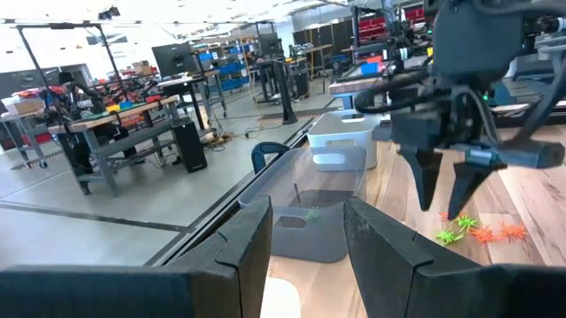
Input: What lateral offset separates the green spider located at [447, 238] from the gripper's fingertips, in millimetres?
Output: It's 186 millimetres right.
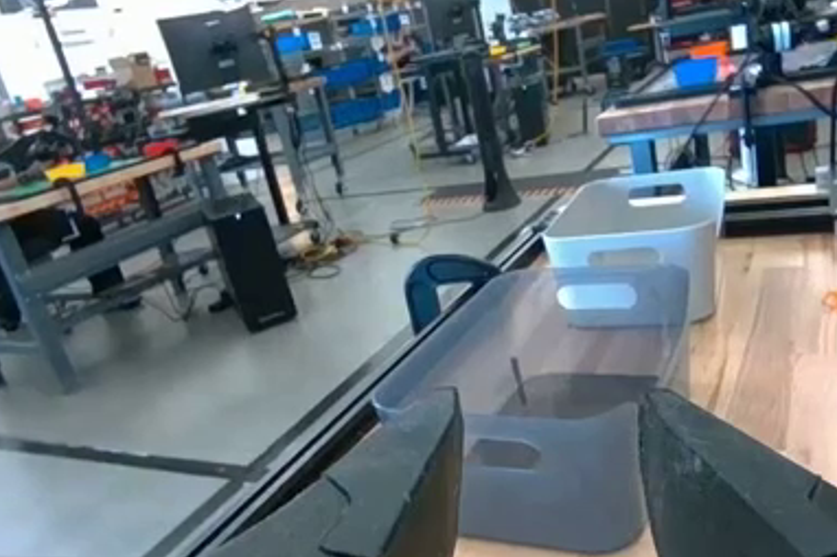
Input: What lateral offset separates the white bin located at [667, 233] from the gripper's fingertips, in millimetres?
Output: It's 118 millimetres right.
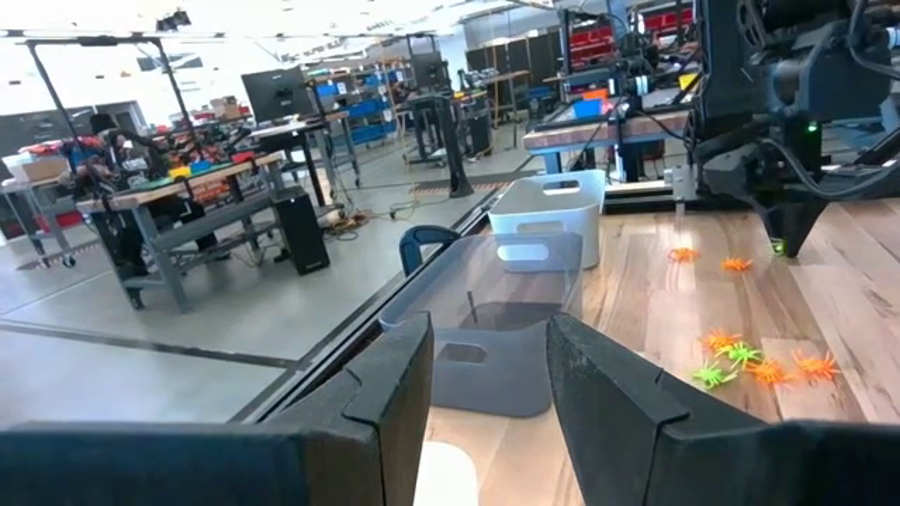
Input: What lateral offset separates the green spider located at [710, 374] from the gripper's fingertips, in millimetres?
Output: It's 188 millimetres right.
